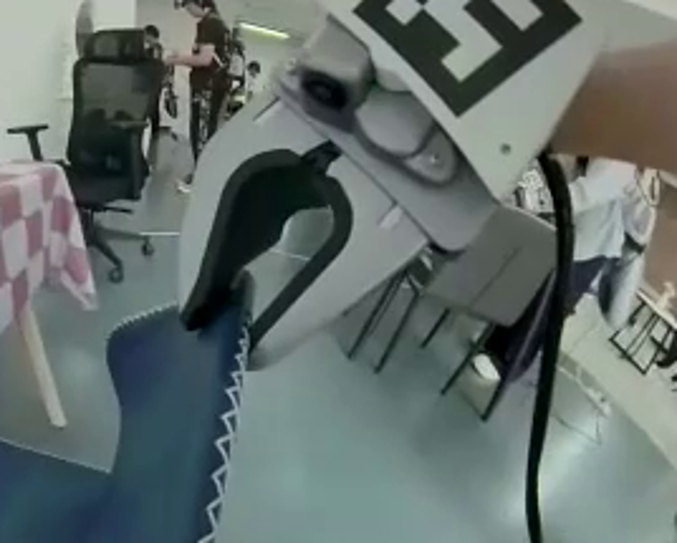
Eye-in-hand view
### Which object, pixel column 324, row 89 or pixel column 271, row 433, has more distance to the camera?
pixel column 271, row 433

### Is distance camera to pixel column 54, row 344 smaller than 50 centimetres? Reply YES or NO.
NO

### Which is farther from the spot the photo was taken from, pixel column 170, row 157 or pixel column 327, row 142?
pixel column 170, row 157

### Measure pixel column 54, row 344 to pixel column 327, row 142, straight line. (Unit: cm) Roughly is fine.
approx. 133 centimetres

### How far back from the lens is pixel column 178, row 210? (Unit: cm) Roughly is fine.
approx. 246 centimetres

